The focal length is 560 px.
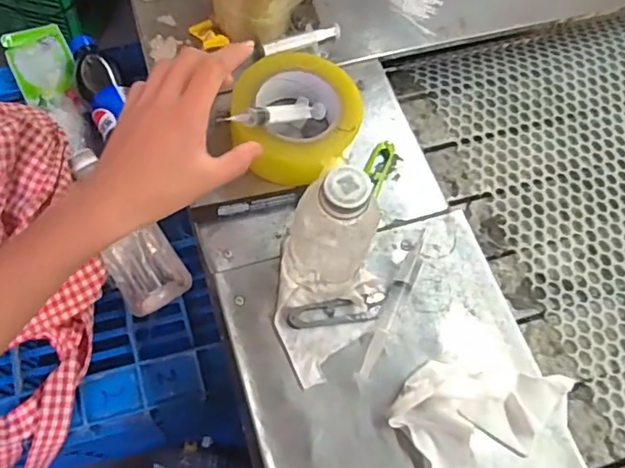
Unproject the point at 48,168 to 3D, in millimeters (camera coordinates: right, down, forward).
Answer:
(-256, -63, 510)

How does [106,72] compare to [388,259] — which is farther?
[106,72]

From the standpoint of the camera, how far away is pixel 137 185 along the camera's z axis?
0.382m

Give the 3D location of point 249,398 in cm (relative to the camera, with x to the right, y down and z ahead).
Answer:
(-5.4, 13.2, 46.3)

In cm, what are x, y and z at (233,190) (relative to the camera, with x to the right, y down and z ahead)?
(-7.7, -4.2, 52.5)

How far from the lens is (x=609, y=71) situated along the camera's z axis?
709 mm

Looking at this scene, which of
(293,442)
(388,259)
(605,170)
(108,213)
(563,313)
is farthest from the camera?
(605,170)

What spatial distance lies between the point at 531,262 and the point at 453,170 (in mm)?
121

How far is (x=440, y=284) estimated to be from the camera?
53.0 cm

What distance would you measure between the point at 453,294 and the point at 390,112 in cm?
19.7

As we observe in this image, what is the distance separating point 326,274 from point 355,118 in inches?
6.25

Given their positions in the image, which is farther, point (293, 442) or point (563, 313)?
point (563, 313)

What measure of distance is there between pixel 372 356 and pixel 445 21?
39.1 cm

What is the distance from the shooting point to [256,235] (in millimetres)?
515

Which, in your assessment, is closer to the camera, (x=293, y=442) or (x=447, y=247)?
(x=293, y=442)

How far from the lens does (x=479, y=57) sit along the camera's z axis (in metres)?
0.711

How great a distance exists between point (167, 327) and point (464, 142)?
0.379m

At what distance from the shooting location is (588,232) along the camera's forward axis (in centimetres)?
61.8

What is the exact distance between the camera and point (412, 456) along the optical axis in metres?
0.470

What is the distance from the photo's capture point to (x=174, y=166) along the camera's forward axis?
391 millimetres

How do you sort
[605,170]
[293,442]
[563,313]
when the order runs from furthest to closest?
1. [605,170]
2. [563,313]
3. [293,442]

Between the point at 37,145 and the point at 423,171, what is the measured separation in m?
0.380

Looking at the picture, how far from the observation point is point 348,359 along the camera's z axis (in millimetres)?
491
